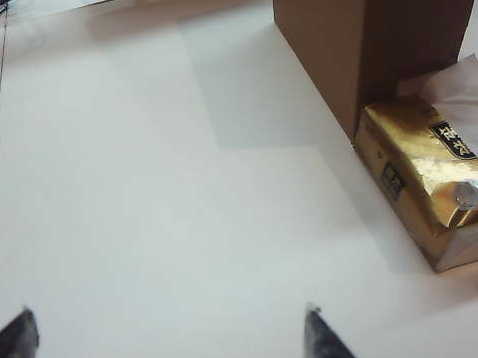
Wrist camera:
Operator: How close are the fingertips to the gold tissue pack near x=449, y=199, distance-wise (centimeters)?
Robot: 28.3 cm
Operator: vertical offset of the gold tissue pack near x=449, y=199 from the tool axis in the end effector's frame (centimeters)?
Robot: 10.8 cm down
